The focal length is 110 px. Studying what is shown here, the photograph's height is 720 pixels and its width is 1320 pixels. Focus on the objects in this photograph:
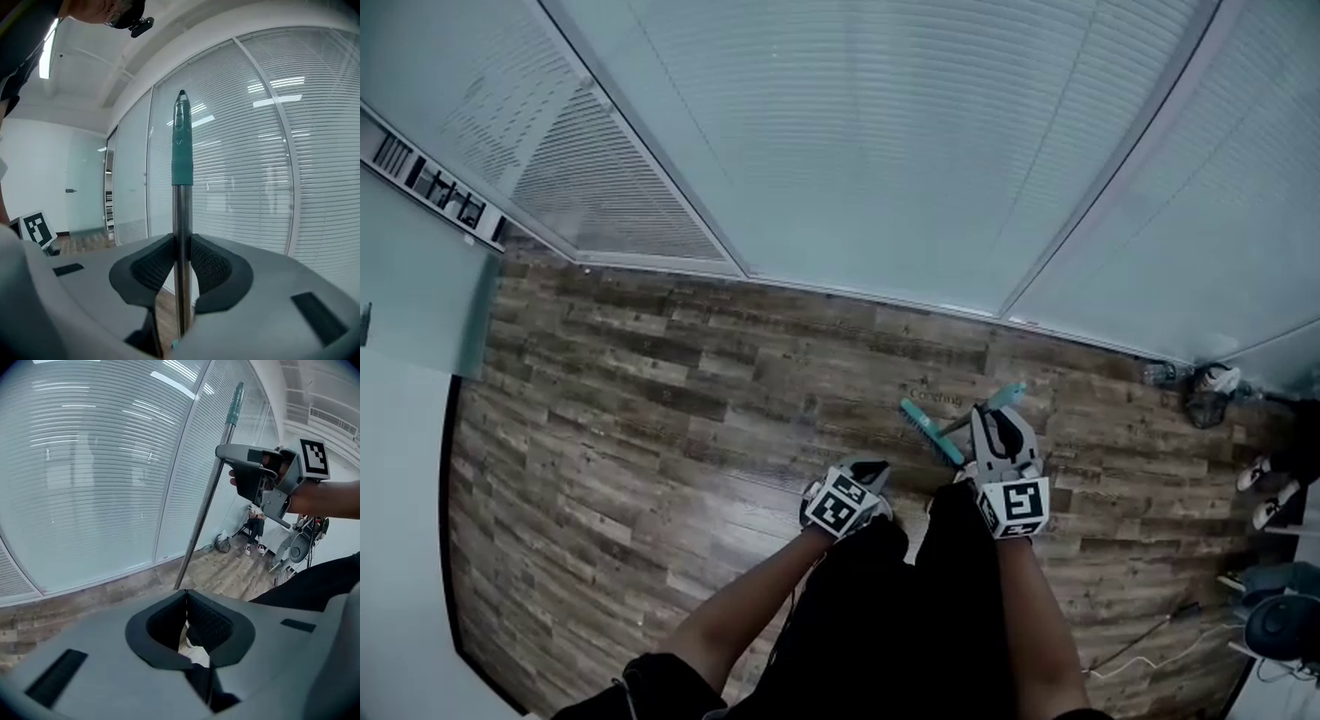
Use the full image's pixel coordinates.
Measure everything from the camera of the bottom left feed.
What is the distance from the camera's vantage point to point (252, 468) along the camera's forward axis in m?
0.12

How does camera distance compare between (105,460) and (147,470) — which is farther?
(147,470)

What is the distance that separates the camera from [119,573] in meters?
0.77

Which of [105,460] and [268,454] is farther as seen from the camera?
[105,460]

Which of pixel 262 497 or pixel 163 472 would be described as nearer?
pixel 262 497

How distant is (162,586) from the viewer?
0.83 meters

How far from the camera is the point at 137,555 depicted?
32.07 inches

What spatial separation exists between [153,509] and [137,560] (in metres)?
0.45

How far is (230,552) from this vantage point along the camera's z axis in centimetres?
153.4

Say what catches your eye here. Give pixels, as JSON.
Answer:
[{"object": "broom", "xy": [206, 500]}]

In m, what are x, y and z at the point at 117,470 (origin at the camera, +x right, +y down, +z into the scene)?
(-0.296, -0.324, 0.404)

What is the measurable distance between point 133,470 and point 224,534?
138.9 cm

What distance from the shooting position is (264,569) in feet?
4.61

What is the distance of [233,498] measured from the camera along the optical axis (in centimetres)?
121.7

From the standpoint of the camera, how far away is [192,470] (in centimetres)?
65.0

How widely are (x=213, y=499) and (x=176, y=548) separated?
24.77 inches

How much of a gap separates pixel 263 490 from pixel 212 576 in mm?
1049

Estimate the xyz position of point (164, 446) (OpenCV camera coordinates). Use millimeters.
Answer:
(-86, -498, 453)
